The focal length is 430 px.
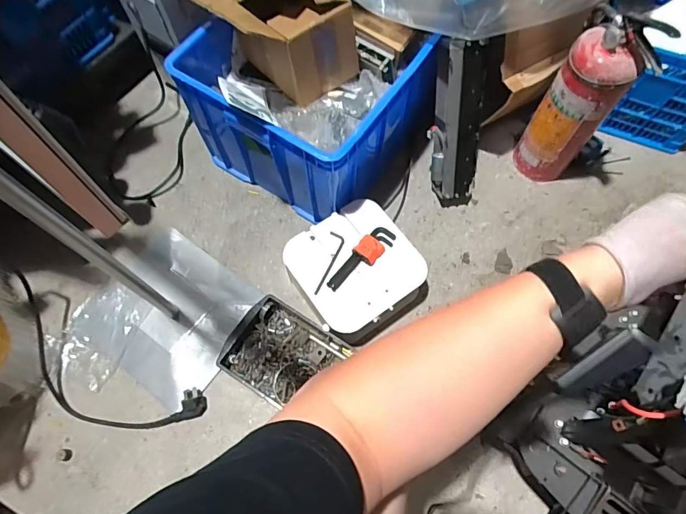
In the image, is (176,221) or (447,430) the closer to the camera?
(447,430)

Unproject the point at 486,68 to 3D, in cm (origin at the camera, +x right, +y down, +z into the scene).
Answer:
(30.1, -39.3, 87.7)

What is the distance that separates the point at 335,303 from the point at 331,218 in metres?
0.192

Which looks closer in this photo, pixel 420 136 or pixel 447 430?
pixel 447 430

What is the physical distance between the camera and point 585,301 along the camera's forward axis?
30.1cm

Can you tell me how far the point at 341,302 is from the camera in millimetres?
851

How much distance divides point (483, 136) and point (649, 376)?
0.782 m

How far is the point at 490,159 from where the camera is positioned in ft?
3.632

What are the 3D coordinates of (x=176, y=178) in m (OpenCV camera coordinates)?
(-0.426, -0.201, 1.114)

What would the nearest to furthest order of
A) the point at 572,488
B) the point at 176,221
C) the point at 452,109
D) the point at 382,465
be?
the point at 382,465 < the point at 572,488 < the point at 452,109 < the point at 176,221

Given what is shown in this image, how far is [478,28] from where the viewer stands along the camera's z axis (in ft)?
2.614

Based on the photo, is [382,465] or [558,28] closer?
[382,465]

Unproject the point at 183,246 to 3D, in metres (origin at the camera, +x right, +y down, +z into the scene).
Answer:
(-0.379, -0.025, 1.033)

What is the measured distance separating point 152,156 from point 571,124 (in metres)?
1.026

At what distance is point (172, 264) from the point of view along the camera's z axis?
1018 millimetres

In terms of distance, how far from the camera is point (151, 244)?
1039 millimetres

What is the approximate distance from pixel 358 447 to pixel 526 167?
98.0cm

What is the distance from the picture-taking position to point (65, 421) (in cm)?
86.5

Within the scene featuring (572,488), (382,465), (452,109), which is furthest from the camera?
(452,109)

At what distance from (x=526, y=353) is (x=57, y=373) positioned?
37.44 inches

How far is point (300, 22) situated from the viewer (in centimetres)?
78.5

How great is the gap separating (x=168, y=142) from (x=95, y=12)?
1.070 ft

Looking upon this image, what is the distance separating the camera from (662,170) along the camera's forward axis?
42.09 inches
